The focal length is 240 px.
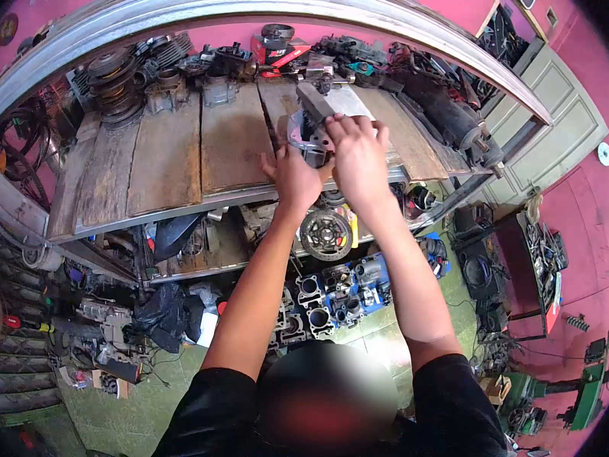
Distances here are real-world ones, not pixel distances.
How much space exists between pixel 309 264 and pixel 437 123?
1021mm

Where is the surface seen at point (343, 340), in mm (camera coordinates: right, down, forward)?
(260, 732, 1407)

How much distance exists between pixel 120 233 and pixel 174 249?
0.467 m

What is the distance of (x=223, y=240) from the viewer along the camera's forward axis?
3.141 ft

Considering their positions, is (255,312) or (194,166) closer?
(255,312)

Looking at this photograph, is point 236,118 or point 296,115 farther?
point 236,118

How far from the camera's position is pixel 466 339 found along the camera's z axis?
1511mm

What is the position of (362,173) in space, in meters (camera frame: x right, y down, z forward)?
(0.078, -0.073, 0.303)

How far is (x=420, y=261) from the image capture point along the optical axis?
297mm

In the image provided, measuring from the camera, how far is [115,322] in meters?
0.852

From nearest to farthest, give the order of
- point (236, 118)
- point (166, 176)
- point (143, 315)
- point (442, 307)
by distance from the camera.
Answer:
point (442, 307), point (166, 176), point (236, 118), point (143, 315)

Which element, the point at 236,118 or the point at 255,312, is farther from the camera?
the point at 236,118

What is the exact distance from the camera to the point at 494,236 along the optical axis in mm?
1509

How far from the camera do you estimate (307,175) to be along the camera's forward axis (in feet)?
1.372

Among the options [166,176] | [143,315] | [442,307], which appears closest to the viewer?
[442,307]

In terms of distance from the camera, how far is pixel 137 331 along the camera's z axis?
938mm

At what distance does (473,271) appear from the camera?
5.351 feet

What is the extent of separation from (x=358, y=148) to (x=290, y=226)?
0.567 ft

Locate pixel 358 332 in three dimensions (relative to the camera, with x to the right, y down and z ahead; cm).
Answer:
(37.0, 69.0, 143.6)

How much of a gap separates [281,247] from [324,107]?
260 mm

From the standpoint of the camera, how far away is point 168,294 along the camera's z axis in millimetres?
1030

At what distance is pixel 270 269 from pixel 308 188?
0.518 ft

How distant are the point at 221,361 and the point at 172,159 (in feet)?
1.404
